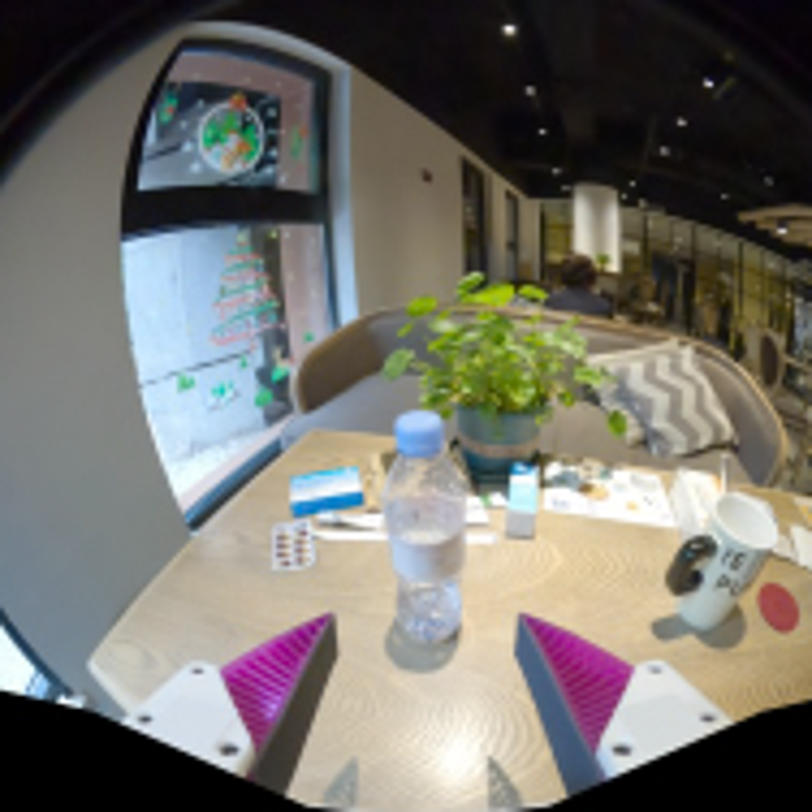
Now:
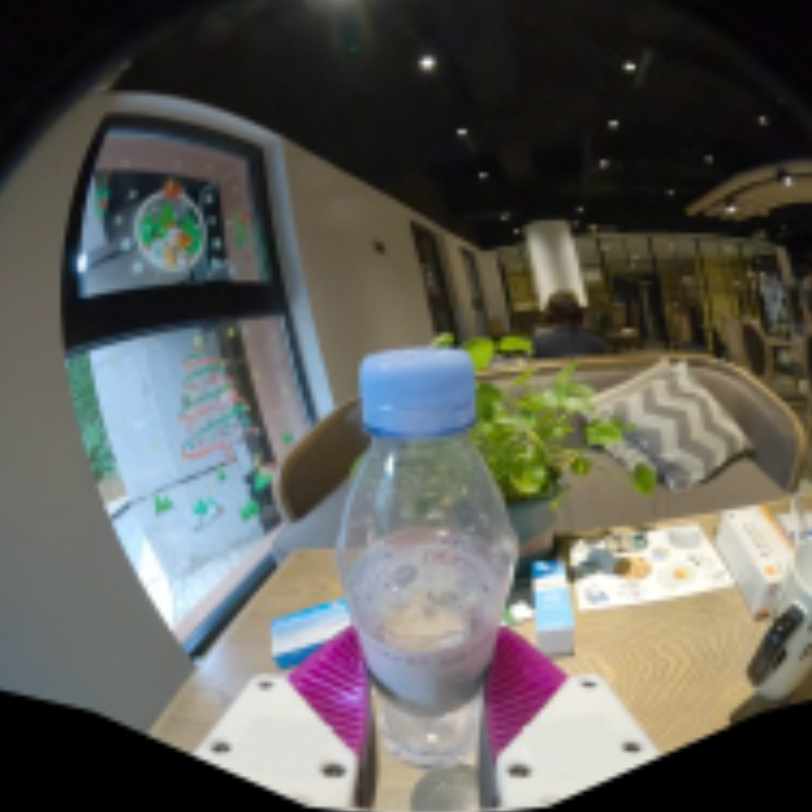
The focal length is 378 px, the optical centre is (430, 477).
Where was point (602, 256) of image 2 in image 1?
[645, 232]
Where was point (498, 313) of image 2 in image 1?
[530, 258]
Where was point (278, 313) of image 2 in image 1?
[319, 222]
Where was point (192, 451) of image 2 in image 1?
[221, 337]
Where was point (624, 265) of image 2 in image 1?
[665, 245]
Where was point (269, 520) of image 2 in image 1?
[274, 414]
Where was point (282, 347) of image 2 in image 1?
[318, 254]
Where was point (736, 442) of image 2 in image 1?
[722, 432]
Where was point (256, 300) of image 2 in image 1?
[301, 208]
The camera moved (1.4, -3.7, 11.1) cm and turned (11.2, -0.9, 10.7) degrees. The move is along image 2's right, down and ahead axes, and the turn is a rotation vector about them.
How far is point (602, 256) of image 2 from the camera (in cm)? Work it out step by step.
Match in image 1: (645, 232)
Lens distortion: too large to triangulate
Estimated depth: about 476.4 cm
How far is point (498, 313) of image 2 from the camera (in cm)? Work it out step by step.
Match in image 1: (530, 258)
Lens distortion: too large to triangulate
Estimated depth: about 560.3 cm
